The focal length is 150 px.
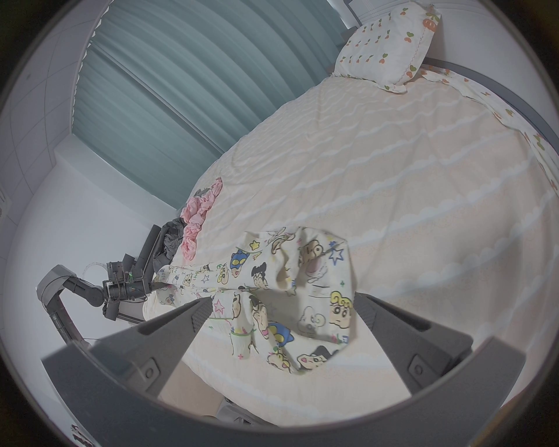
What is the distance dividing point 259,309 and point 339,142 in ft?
1.242

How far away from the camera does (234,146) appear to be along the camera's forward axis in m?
1.179

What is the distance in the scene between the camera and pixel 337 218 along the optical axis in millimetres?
234

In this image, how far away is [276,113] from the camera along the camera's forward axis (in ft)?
3.038

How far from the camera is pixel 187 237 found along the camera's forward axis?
2.018 ft

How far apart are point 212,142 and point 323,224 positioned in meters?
1.716

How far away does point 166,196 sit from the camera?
2.171 meters

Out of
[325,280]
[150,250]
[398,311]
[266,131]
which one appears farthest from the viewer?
[150,250]

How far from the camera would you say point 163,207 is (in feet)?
7.450

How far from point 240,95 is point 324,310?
5.236 ft

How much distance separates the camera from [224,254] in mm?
394

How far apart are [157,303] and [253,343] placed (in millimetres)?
767

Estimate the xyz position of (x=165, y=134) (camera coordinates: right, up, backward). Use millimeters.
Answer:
(-1296, 1030, -1307)

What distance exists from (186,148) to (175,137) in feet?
0.609

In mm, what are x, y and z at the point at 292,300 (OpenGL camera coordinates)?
(21, -115, -214)

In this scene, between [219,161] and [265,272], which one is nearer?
[265,272]

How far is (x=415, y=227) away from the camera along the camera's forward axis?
14.9 cm

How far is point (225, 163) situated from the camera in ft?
3.315

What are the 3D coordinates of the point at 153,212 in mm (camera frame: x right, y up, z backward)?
(-2163, 210, -2135)

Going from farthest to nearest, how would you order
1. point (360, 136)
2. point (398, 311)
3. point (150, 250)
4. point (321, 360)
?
point (150, 250)
point (360, 136)
point (321, 360)
point (398, 311)

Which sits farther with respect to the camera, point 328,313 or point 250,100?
point 250,100

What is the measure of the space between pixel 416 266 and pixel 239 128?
5.462 ft

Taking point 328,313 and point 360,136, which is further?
point 360,136
